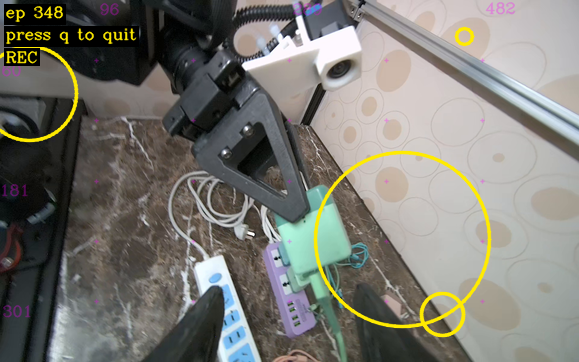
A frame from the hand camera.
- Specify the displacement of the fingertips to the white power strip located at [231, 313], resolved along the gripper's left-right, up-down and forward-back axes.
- 9.2cm to the left, 24.6cm down, 14.4cm forward
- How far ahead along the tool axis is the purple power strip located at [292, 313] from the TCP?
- 16.2cm
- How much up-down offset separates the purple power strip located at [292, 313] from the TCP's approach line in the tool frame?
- 27.7cm down
